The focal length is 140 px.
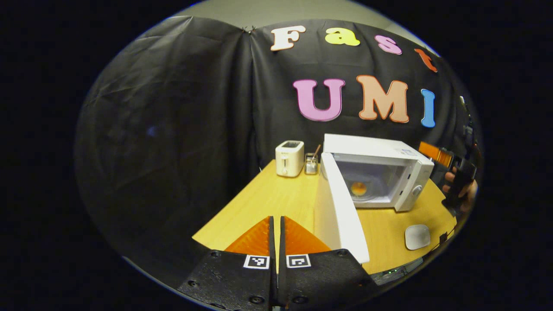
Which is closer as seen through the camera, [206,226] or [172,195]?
[206,226]

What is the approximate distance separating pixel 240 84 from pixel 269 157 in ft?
1.907

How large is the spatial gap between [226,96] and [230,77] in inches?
5.96

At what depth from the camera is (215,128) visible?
2.010 ft

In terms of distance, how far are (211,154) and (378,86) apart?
0.991 m

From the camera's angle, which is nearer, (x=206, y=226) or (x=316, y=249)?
(x=316, y=249)

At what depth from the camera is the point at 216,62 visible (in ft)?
1.638

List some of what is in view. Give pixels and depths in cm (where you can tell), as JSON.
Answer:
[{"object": "white dish", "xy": [417, 237]}, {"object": "white toaster", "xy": [289, 158], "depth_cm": 65.8}, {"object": "white microwave", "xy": [380, 170]}, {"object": "small utensil holder", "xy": [310, 163], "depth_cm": 72.5}, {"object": "wooden table", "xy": [259, 202], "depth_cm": 51.4}, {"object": "round golden bun", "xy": [358, 189]}]

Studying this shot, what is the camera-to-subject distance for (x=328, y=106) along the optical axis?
70.3cm

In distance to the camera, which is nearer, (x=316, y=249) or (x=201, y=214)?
(x=316, y=249)

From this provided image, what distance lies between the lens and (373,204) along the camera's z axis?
39.4 cm

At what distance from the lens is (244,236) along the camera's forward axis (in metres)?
0.095

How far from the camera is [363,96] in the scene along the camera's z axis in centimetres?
58.2

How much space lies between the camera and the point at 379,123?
1.995 ft

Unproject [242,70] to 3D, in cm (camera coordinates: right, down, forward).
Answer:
(-21.0, -61.9, 67.1)

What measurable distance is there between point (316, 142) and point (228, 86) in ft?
2.103

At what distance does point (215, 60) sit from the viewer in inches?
19.27

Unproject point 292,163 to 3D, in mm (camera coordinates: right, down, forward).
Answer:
(78, 26, 666)
